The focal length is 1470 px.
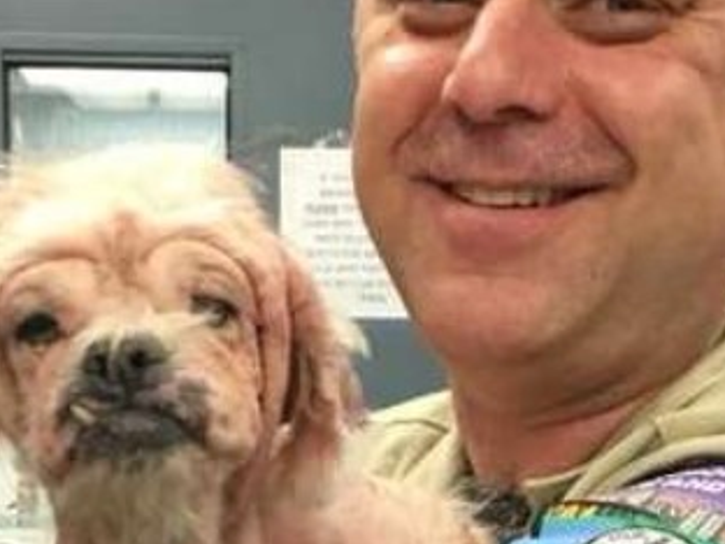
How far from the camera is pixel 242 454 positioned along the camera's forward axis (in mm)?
884

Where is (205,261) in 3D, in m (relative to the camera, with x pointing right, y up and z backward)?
(-0.09, 0.01, -0.87)

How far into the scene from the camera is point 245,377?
0.88m

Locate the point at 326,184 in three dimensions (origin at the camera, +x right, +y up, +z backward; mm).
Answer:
(-49, 116, -1978)

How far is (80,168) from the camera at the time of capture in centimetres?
96

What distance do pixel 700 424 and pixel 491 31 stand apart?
0.93 ft

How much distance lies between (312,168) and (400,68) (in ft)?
3.06

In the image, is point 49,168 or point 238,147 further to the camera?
point 238,147

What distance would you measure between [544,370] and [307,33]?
1.07 meters

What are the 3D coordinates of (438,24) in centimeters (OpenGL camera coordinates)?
(5, 17, -103)

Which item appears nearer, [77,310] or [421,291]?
[77,310]

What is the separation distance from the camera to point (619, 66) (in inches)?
37.9

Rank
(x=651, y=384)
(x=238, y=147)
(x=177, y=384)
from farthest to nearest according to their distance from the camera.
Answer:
(x=238, y=147) > (x=651, y=384) > (x=177, y=384)

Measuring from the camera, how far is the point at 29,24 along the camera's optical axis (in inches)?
77.2

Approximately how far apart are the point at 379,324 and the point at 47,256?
1177mm

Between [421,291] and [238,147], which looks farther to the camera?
[238,147]

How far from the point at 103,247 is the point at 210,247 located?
0.21 ft

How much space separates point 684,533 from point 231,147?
1.27 metres

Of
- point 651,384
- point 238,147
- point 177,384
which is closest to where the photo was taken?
point 177,384

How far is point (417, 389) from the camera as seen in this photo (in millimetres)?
2056

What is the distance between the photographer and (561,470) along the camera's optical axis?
109 cm

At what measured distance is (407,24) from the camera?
1052 mm

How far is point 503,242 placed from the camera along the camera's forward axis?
3.29 feet
